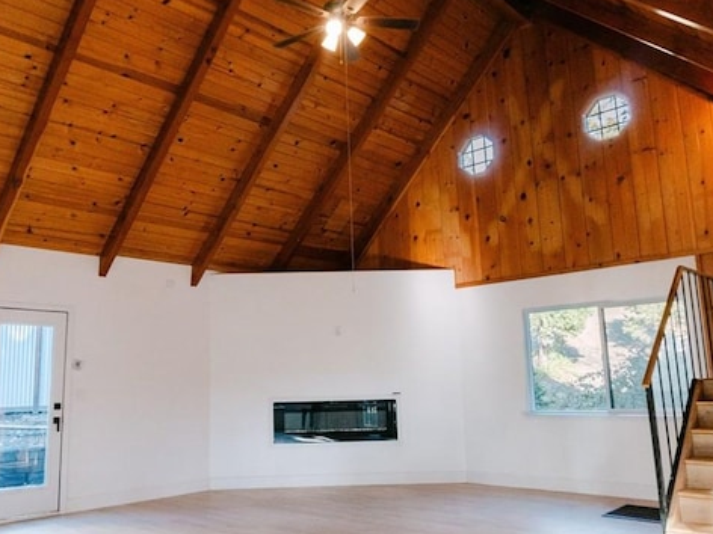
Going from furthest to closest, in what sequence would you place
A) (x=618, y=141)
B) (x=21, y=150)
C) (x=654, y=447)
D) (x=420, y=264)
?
(x=420, y=264) > (x=618, y=141) > (x=21, y=150) > (x=654, y=447)

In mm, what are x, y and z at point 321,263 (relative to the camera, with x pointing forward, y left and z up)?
(9275, 505, 54)

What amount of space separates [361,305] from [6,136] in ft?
14.4

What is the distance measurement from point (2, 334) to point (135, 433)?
1833mm

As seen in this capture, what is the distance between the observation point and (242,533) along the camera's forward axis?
5574 millimetres

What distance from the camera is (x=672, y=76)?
6752mm

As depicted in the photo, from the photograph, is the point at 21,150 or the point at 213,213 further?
the point at 213,213

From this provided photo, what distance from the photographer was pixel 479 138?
8271 mm

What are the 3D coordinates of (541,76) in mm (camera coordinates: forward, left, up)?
(7797, -2156, 2234)

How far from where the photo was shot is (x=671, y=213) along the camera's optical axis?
678 centimetres

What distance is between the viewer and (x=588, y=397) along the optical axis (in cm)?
721

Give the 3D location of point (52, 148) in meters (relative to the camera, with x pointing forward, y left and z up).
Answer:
(6.03, 2.86, 1.11)

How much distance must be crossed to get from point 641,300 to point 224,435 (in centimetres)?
494

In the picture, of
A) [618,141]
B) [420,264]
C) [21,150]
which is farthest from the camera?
[420,264]

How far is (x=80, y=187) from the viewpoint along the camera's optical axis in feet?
21.4

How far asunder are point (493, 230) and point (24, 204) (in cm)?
519

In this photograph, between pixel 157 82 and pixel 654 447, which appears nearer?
pixel 654 447

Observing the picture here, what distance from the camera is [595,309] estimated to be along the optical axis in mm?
7214

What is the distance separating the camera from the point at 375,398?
8051 mm

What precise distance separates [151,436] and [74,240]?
2372mm

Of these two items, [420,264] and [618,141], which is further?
[420,264]

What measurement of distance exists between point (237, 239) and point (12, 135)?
9.90 ft

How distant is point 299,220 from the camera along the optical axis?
8.51m
